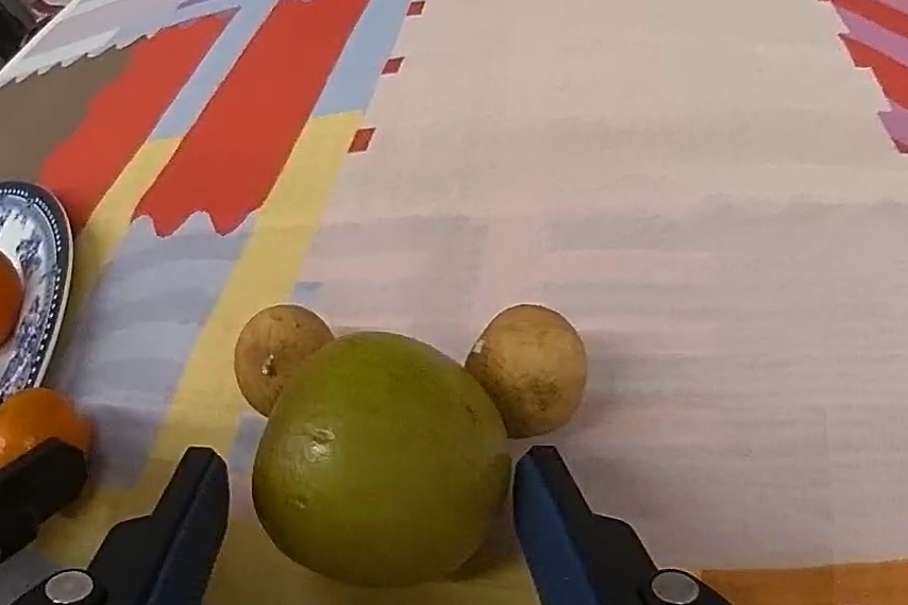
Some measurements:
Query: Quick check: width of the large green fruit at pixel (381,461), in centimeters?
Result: 4.3 cm
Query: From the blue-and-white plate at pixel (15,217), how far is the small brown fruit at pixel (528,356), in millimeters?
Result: 233 mm
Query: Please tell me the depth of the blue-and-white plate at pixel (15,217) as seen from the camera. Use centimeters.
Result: 25.7 cm
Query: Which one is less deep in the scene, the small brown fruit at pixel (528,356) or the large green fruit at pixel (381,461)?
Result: The large green fruit
